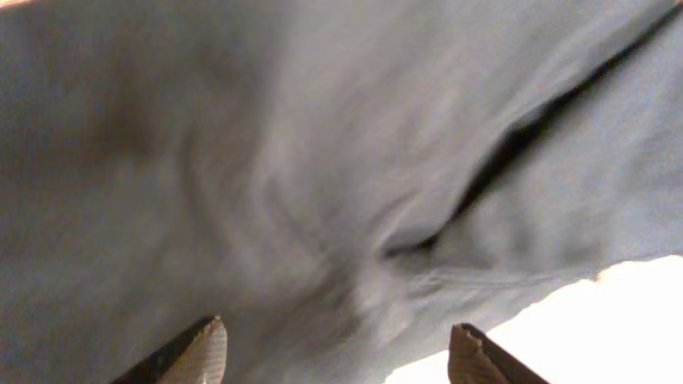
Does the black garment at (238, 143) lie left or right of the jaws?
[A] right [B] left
[B]
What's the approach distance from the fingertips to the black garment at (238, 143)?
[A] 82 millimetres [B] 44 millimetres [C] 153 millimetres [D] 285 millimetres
[A]
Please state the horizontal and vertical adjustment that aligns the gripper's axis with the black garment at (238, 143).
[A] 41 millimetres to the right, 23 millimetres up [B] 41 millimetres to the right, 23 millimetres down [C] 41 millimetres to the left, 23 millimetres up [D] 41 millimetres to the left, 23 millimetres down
[C]
